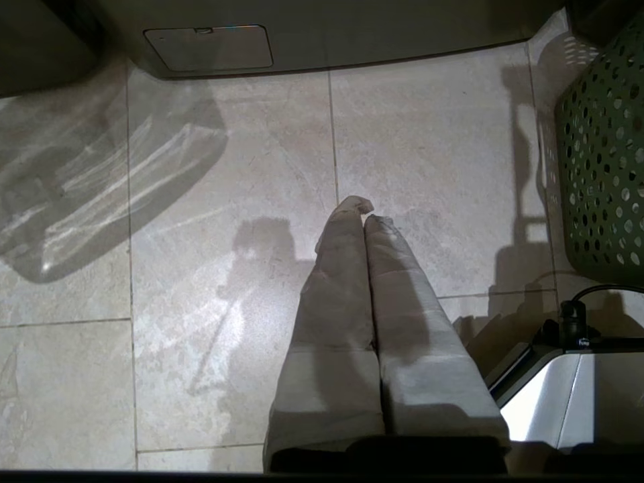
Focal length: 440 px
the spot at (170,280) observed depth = 68.4 centimetres.
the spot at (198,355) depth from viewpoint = 67.3 centimetres.
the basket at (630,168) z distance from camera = 49.2 centimetres.
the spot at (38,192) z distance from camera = 69.8 centimetres.
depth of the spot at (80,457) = 65.8 centimetres.
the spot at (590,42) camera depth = 71.2 centimetres.
